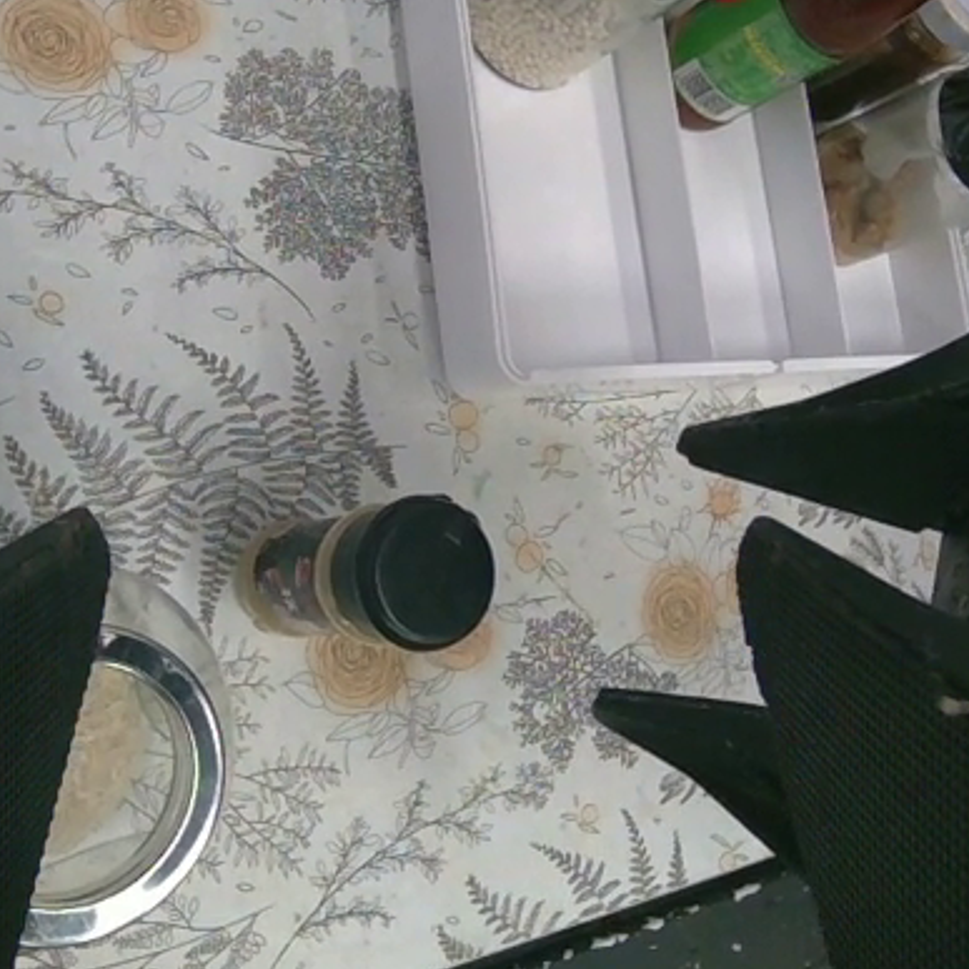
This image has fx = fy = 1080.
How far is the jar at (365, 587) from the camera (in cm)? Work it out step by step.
Physical size ≈ 3.5 cm
Edge pixels: (365, 507), (365, 639)
Apparent size = 639 - 507 = 132 px
Distance = focal length * physical size / apparent size = 1080 * 3.5 / 132 = 28.6 cm
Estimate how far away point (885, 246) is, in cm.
50.4
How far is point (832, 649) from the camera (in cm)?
11.4
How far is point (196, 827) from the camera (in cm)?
24.4
